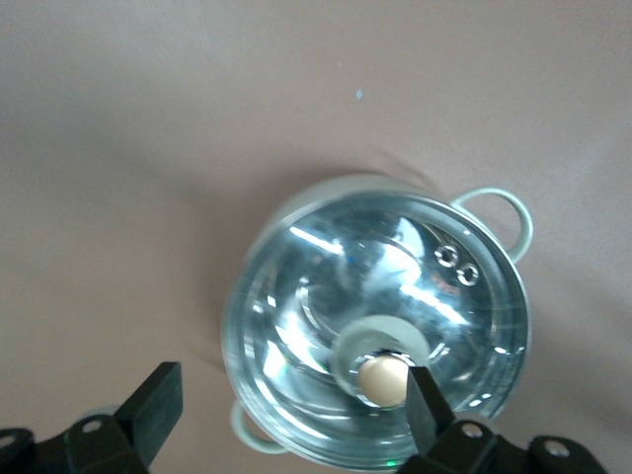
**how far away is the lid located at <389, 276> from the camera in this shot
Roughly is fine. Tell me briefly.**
Depth: 39 cm.

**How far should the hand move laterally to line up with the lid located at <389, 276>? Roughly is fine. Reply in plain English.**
8 cm right to line up with the lid located at <389, 276>.

